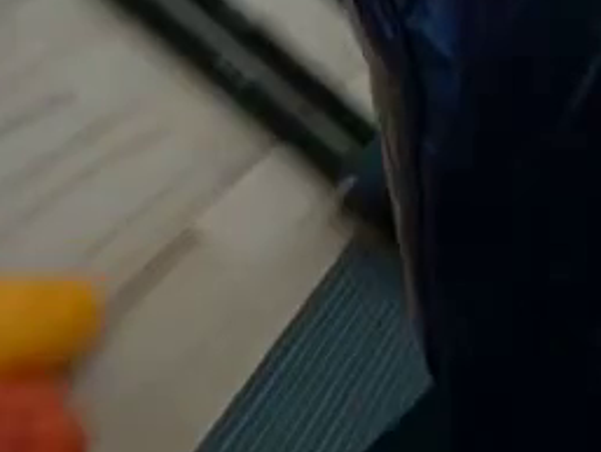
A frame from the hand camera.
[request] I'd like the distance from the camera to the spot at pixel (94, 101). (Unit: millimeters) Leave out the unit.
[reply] 568
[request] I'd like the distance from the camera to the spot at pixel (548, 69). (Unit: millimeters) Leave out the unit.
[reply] 65
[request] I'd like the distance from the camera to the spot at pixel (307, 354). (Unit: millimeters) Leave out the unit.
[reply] 513
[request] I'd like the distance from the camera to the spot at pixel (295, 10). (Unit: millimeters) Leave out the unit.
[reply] 710
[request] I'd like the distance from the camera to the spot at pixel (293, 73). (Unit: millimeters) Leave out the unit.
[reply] 648
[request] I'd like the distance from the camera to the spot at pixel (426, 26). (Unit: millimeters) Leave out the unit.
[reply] 67
